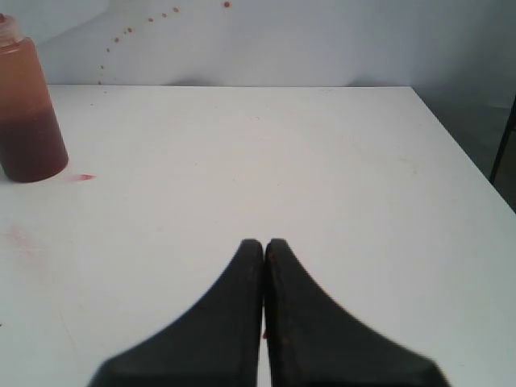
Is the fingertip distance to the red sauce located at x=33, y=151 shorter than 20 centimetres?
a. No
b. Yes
a. No
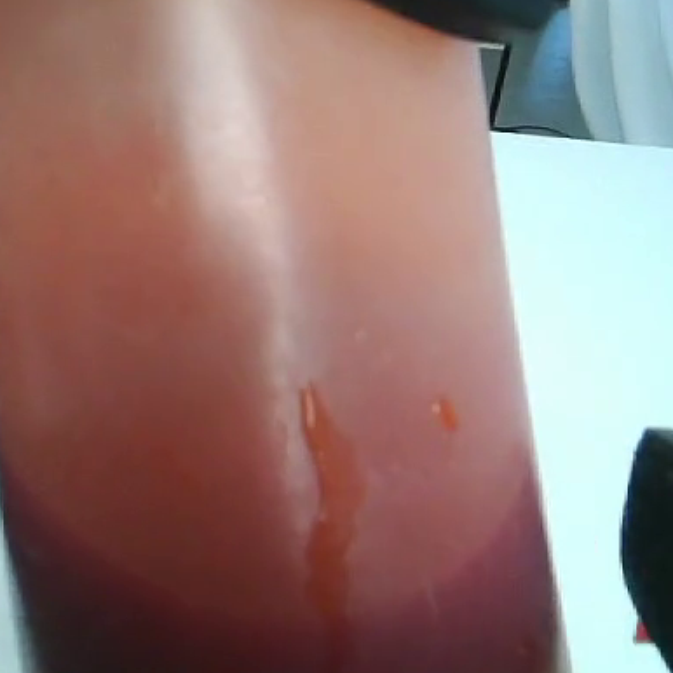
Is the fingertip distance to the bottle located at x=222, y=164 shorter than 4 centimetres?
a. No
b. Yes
a. No
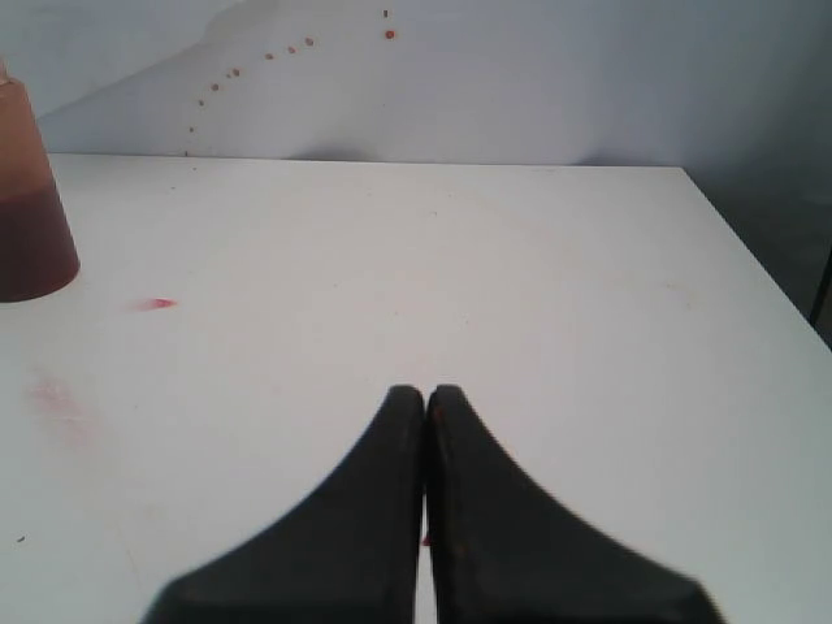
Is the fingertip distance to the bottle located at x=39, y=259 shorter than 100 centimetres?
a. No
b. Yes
b. Yes
